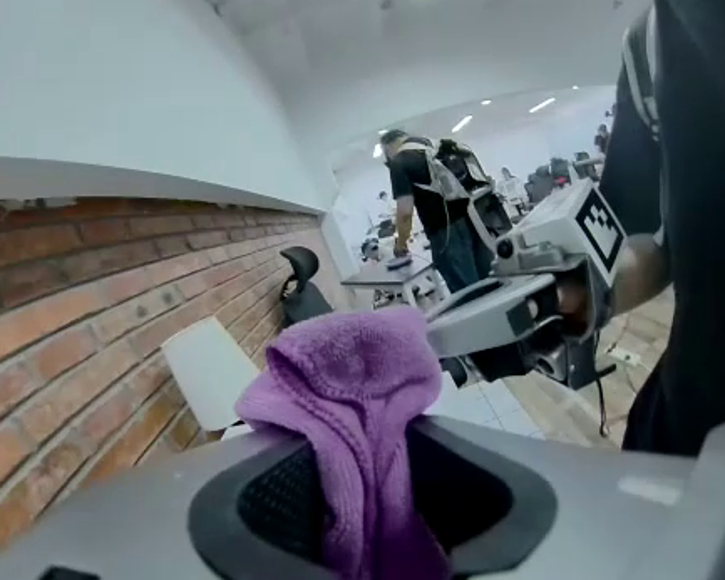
Which of the surface at x=270, y=139 and the surface at x=293, y=424 is the camera farther from?
Answer:
the surface at x=270, y=139
Depth reading at the surface at x=300, y=321?
Answer:
0.929 m
Given the surface at x=323, y=128 and the surface at x=322, y=264, return the one closer to the camera.
Answer:
the surface at x=322, y=264
The surface at x=349, y=369 is how far from the camera?
Answer:
0.096 m
How far is the surface at x=548, y=413 from where the picture was taken?
Answer:
1.081 m
How much distance lies between the surface at x=349, y=369 and the surface at x=548, y=413, point to point?
Answer:
1.522 m
